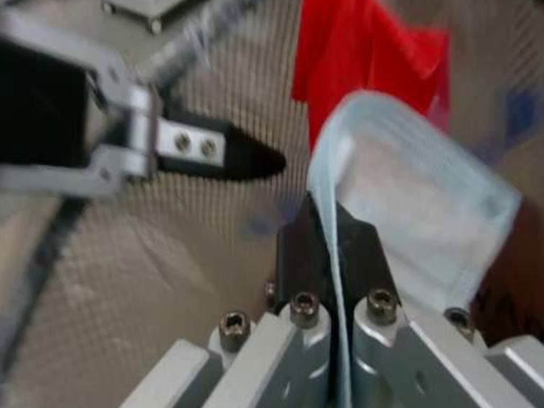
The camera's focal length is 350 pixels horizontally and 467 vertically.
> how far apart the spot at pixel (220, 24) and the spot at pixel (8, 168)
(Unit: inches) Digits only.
3
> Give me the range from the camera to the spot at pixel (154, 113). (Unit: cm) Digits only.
13
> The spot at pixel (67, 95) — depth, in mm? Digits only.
118
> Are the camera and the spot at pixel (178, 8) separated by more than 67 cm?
yes
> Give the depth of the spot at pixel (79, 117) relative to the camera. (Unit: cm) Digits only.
12
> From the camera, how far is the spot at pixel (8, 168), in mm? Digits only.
109
